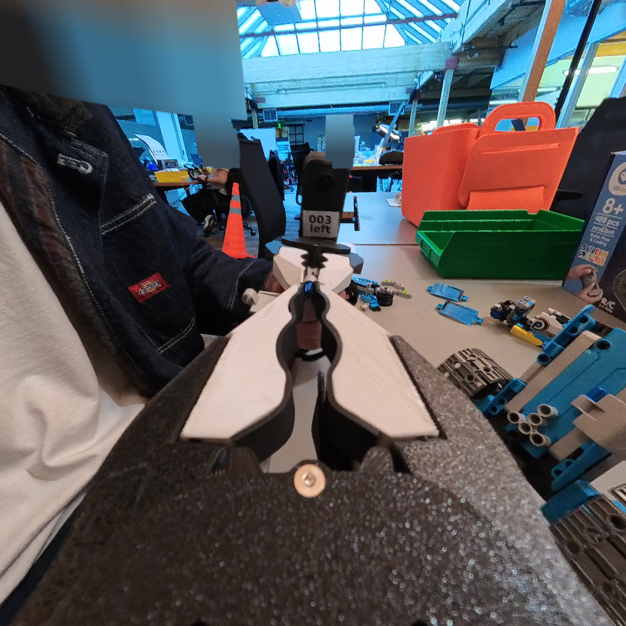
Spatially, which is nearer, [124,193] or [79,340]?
[79,340]

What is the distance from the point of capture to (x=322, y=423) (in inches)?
10.15

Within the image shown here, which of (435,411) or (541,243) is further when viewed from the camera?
(541,243)

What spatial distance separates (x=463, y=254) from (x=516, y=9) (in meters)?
7.405

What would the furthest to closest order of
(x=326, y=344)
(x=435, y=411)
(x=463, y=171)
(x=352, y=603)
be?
(x=463, y=171) → (x=326, y=344) → (x=435, y=411) → (x=352, y=603)

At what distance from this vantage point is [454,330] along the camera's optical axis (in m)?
0.399

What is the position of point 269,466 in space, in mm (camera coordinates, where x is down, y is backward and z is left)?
(134, -229, 38)

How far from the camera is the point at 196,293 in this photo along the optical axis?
41.9 cm

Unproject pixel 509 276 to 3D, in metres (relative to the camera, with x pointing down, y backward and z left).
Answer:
(-0.076, -0.542, -0.406)

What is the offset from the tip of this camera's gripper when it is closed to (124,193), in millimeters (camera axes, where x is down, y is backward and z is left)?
(-111, -125, 198)

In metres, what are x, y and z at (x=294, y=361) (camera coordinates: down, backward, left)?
(0.065, -0.349, 0.024)

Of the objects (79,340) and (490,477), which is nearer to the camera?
(490,477)

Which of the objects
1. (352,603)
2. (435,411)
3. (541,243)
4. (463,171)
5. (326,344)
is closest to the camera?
(352,603)

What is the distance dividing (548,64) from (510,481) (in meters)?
7.641

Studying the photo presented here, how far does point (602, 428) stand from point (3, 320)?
387 mm

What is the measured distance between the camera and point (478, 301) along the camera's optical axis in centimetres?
47.4

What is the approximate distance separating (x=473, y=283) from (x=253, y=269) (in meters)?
0.440

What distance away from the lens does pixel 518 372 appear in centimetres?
32.2

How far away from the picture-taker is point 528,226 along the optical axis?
66.6 centimetres

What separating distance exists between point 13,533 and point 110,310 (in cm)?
17.8

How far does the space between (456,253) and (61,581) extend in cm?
60.3

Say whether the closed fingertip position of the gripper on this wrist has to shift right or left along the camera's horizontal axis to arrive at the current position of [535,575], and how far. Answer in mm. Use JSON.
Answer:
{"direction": "right", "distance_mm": 35}

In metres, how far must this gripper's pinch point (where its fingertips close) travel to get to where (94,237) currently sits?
0.240

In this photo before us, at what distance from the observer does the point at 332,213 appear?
276 millimetres

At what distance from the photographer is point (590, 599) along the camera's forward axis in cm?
4.1

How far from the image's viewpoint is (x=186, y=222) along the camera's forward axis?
0.412 metres

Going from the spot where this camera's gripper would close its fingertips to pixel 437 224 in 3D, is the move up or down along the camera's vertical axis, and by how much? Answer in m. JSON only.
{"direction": "up", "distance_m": 0.215}
